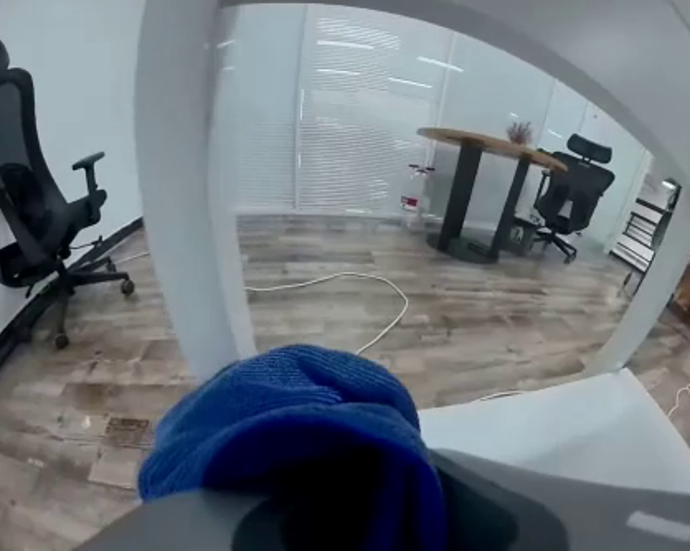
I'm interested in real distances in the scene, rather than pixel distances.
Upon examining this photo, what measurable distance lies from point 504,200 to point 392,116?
1380 mm

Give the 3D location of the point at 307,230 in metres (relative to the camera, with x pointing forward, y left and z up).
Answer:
(1.841, 0.267, 0.327)

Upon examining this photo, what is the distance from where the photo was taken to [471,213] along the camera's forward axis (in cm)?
233.0

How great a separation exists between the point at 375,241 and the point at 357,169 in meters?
0.777

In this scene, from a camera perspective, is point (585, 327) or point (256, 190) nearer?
point (585, 327)

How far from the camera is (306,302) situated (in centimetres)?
101.8

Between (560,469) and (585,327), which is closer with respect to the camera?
(560,469)

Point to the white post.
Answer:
[193, 157]

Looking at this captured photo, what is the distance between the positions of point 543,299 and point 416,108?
1.772 meters

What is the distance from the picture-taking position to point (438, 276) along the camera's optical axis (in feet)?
4.302

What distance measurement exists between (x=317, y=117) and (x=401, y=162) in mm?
766

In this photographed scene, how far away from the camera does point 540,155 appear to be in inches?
41.47

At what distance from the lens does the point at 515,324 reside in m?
0.951

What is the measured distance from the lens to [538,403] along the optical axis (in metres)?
0.134

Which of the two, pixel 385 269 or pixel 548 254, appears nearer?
pixel 385 269

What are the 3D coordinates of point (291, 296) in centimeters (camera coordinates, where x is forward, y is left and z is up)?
(106.1, 22.7, -8.4)

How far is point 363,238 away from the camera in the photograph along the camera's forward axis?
1.756m

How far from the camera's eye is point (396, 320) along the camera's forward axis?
36.61 inches
